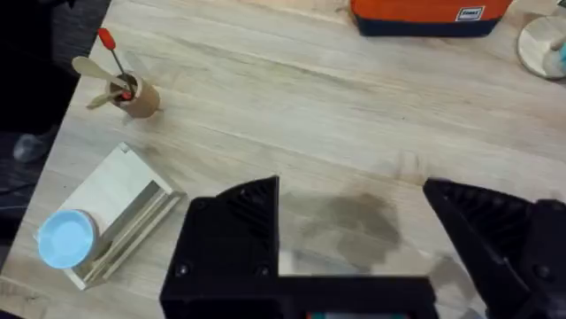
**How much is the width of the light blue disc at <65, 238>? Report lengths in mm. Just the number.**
80

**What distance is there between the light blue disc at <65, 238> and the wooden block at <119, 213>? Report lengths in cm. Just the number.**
7.4

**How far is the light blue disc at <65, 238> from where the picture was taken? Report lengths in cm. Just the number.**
43.5

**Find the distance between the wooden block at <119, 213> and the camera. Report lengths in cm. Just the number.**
45.4

